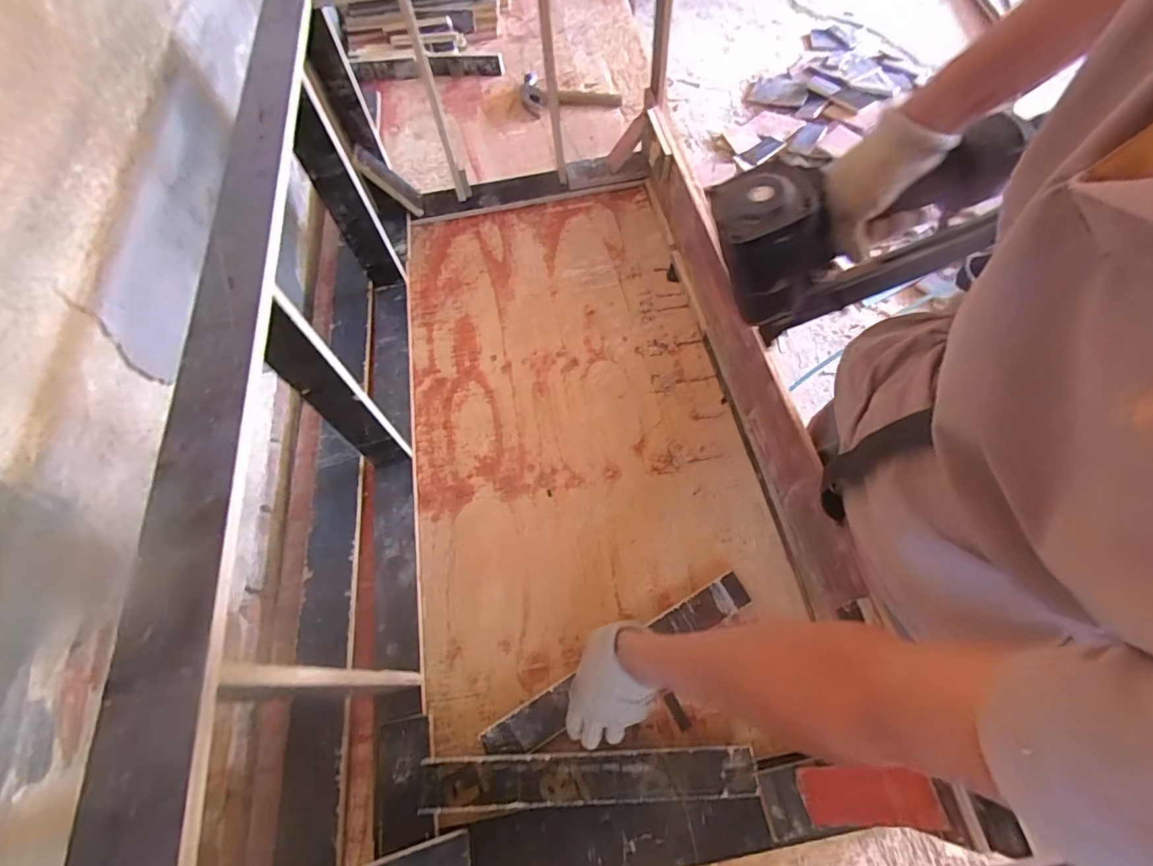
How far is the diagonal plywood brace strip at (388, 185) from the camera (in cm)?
100.3
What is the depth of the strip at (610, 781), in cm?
58.0
